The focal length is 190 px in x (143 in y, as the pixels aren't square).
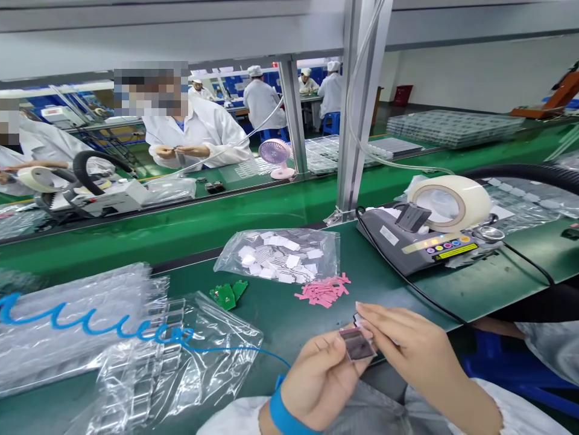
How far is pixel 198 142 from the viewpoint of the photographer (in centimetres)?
99.3

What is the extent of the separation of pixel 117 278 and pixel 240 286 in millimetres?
254

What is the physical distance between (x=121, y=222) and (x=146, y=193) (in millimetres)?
171

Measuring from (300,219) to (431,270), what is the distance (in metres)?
0.69

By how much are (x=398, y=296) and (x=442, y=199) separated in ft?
0.89

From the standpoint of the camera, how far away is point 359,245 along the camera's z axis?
478mm

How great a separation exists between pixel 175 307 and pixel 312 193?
2.335 feet

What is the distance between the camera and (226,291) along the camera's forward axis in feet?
1.37

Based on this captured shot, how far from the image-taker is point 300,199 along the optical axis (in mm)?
910

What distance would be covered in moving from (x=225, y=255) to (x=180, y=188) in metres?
0.59

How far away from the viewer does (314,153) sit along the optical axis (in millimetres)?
943

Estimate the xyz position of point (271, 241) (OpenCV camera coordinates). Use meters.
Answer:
(-0.044, 0.078, 0.476)

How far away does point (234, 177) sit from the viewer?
90.8cm

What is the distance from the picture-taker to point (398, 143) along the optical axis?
975mm

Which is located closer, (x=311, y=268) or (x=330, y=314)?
(x=330, y=314)

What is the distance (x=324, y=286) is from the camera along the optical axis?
38.8 cm

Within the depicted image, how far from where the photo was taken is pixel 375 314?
21.7 centimetres

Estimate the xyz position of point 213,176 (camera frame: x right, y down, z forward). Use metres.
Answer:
(-0.378, -0.271, 0.994)

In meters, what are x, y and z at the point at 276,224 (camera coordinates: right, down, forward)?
(-0.061, 0.048, 0.954)
